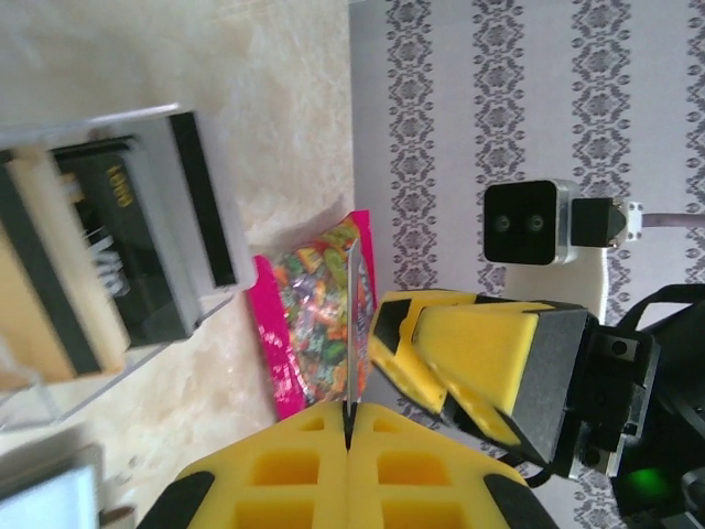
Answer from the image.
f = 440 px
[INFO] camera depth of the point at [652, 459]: 228 millimetres
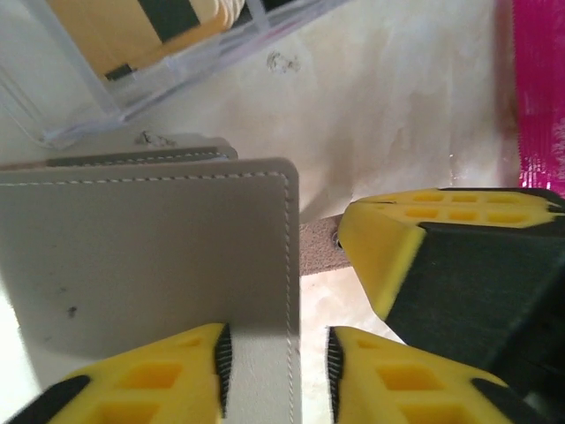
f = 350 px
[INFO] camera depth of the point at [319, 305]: 174 millimetres
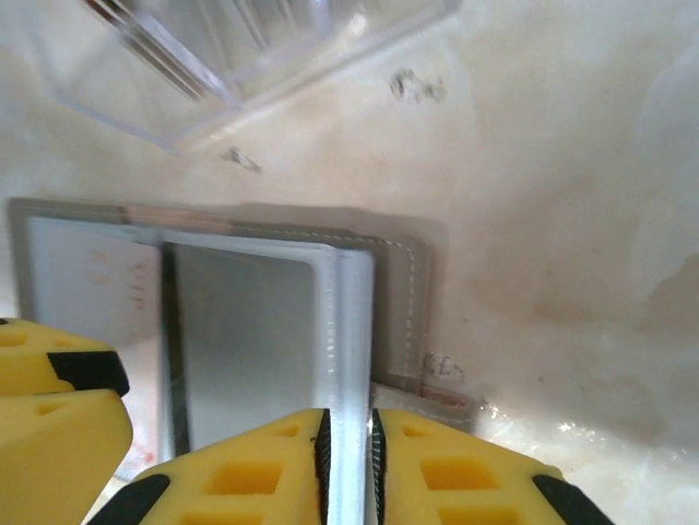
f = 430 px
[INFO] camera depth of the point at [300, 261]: 116 millimetres
